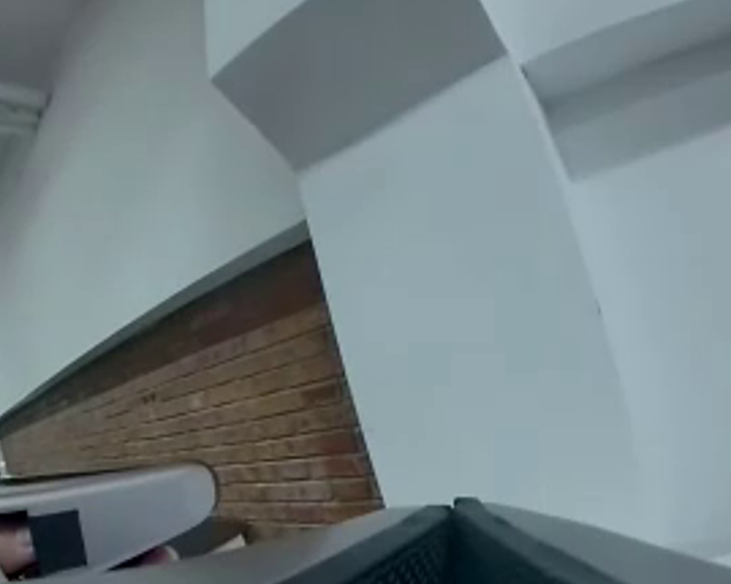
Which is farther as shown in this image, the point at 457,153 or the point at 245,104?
the point at 245,104

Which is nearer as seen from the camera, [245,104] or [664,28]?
[664,28]

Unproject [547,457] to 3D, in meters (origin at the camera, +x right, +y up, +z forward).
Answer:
(0.223, -0.213, 0.461)

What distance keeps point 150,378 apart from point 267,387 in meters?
0.610

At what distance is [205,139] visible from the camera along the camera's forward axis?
959 millimetres

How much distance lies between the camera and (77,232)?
145.2cm

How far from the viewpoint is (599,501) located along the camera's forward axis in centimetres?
42.1

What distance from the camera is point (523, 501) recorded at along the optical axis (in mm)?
481

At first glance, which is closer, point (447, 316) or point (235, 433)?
point (447, 316)

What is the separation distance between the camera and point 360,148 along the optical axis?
0.622 metres

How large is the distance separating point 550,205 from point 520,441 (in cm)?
30.4

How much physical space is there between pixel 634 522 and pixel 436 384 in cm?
31.9

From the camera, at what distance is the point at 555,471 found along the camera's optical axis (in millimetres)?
455

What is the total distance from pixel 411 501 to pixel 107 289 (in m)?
1.185

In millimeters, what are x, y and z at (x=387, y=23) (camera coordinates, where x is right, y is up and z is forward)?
(16, 354, 489)

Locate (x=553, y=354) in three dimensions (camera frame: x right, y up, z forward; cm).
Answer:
(22.4, -7.7, 45.7)

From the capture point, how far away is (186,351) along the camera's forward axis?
48.59 inches

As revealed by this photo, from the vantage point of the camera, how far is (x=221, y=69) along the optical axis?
583 millimetres

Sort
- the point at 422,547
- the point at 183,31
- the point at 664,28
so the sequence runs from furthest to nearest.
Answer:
the point at 183,31, the point at 664,28, the point at 422,547

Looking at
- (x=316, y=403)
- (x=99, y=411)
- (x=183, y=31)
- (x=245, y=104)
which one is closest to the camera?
(x=245, y=104)

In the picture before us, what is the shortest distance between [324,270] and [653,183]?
0.542 m

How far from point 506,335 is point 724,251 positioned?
36.9 centimetres

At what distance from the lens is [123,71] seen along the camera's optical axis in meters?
1.284
